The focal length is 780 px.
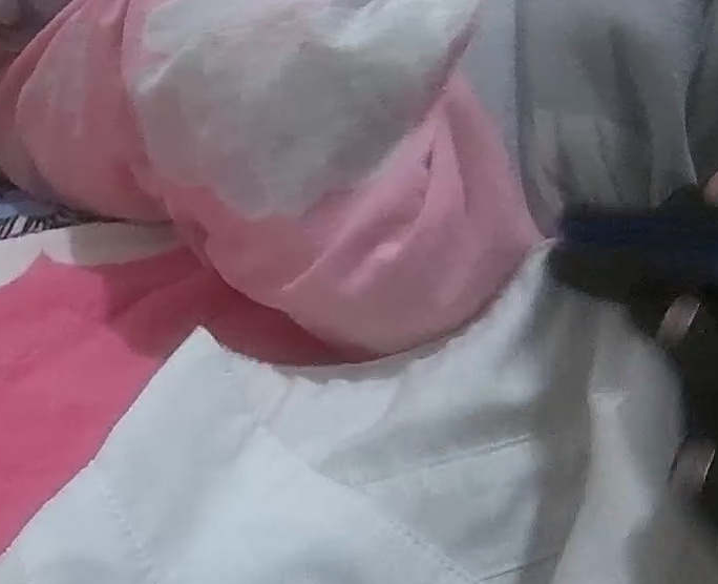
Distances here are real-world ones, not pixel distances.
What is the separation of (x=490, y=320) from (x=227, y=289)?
0.108 metres

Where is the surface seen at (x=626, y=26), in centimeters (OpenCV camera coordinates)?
(6.0, -6.1, 16.1)

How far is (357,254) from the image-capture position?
0.630 feet

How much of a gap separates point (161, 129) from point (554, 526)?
14.2 centimetres

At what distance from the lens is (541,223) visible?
0.586 feet

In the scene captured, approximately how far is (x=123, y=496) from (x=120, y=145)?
0.142 m

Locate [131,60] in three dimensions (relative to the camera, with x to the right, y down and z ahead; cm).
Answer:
(-6.2, -6.9, 21.1)

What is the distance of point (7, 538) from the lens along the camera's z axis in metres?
0.165

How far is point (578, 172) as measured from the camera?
0.565 feet

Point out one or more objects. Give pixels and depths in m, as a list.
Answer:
- white shirt (367, 522): 0.168 m
- bunched quilt (315, 112): 0.187 m

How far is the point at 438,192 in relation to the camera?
7.23 inches

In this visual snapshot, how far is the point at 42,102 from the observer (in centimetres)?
29.6

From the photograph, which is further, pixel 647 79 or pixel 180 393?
pixel 180 393

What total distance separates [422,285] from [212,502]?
0.072m

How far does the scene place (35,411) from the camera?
210 mm

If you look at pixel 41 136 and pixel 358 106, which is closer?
pixel 358 106

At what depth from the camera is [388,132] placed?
0.609ft

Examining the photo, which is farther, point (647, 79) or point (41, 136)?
point (41, 136)
